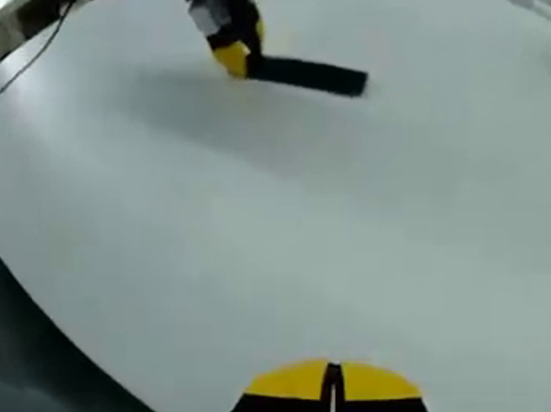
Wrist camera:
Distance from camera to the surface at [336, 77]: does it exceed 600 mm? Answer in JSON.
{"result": false}
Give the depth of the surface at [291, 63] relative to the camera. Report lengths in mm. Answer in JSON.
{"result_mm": 334}
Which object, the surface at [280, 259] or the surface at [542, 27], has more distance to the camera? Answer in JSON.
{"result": "surface at [542, 27]"}
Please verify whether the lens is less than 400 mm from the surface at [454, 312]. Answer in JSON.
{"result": true}
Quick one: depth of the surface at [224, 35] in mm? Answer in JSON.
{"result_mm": 292}
